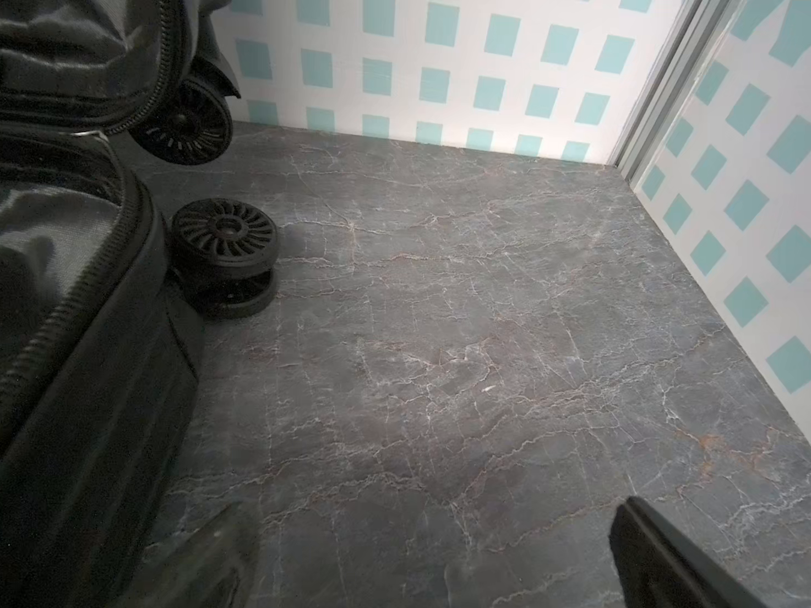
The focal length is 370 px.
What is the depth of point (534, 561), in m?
0.164
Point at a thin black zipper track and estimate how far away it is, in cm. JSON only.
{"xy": [52, 340], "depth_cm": 9.4}
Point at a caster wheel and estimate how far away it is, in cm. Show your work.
Pixel: (188, 131)
Opposite edges: (159, 157), (223, 97)
Apparent size = sqrt((223 - 159)^2 + (157 - 97)^2) = 88 px
Actual size ≈ 4.9 cm
Depth = focal length * actual size / apparent size = 370 * 4.9 / 88 = 20.6 cm
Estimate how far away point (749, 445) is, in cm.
21.9
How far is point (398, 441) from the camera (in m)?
0.190
